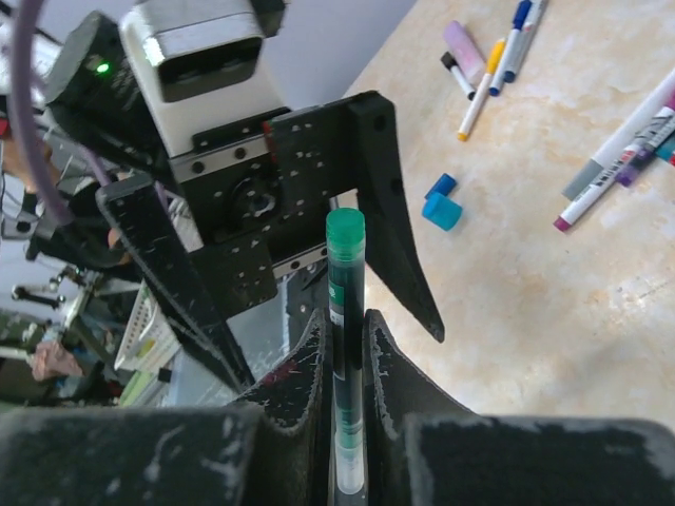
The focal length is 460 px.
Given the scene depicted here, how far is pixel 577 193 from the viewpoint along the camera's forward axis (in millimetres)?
309

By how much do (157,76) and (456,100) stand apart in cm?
39.2

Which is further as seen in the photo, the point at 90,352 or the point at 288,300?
the point at 90,352

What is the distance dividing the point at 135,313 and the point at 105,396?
254.2 centimetres

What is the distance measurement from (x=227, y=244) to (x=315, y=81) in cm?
65.5

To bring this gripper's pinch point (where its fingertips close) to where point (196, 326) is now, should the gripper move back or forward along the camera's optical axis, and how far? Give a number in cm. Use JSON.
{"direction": "forward", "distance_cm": 5.2}

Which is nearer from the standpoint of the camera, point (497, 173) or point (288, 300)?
point (497, 173)

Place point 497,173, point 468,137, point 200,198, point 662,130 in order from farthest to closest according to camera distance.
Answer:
1. point 468,137
2. point 497,173
3. point 662,130
4. point 200,198

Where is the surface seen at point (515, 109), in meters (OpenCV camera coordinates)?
(0.163, -0.132, 0.408)

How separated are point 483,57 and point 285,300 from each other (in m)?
0.385

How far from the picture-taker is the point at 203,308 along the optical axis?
0.201 metres

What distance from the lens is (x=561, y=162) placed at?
1.120 ft

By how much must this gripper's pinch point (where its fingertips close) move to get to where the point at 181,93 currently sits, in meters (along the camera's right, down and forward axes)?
(-0.065, -0.083, 0.031)

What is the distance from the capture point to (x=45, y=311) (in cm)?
321.9

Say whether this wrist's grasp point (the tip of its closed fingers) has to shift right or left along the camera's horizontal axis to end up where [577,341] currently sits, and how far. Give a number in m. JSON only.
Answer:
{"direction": "right", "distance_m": 0.145}

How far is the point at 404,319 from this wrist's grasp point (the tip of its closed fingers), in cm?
27.8

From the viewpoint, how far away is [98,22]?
22.0cm

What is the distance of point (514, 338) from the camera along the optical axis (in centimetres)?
31.3

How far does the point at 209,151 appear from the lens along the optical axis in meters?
0.205

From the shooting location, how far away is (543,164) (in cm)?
35.5

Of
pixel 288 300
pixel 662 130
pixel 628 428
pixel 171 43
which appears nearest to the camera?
pixel 628 428

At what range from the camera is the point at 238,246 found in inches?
9.20

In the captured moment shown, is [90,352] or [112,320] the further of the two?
[112,320]

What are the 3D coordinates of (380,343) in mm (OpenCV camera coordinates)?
(11, 22, 110)

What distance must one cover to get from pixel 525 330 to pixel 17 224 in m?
0.965

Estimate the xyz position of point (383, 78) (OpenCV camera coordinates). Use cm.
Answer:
(6.9, -25.9, 67.3)

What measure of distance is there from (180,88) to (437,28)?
519 millimetres
